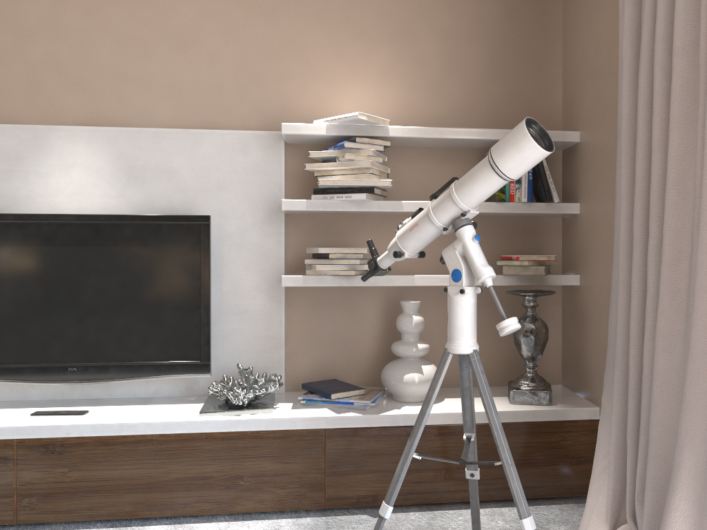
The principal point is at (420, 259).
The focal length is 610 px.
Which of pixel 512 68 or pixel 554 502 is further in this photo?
pixel 512 68

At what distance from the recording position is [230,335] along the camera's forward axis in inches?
108

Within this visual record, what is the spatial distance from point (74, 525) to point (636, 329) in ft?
7.12

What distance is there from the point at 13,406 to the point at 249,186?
135cm

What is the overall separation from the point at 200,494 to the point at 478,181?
5.38 feet

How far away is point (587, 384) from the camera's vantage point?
8.80 ft

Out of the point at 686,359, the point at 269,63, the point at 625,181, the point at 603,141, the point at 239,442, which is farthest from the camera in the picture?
the point at 269,63

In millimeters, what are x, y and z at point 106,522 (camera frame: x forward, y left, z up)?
(2323, 1201, -1009)

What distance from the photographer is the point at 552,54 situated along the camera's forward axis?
298 centimetres

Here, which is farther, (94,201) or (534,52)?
(534,52)

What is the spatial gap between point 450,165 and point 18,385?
2160mm

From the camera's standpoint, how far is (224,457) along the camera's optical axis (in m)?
2.36

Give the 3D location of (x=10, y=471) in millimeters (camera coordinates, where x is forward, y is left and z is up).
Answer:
(2262, 1527, -793)

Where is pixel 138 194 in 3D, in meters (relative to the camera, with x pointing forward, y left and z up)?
(2.70, 1.25, 0.28)

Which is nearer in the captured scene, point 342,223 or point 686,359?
point 686,359

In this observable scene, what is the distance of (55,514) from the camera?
228 cm

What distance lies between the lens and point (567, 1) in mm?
2913

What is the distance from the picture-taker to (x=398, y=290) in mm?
2892

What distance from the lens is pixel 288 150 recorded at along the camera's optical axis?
9.26ft

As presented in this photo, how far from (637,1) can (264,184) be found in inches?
66.8

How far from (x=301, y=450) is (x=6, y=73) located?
209 cm

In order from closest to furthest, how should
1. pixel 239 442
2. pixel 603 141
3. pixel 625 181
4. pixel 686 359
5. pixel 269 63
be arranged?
pixel 686 359 < pixel 625 181 < pixel 239 442 < pixel 603 141 < pixel 269 63

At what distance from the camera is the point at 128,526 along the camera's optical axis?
229cm
